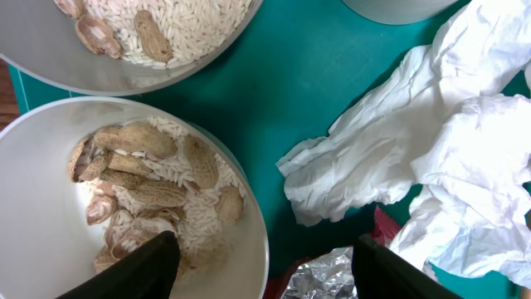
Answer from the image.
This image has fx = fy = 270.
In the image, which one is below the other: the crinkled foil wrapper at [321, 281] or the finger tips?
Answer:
The crinkled foil wrapper at [321, 281].
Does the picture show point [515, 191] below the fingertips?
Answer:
No.
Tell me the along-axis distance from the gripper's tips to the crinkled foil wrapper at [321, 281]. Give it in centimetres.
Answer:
1.5 centimetres.
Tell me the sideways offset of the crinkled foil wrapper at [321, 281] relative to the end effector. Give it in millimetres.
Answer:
Right by 26 millimetres.
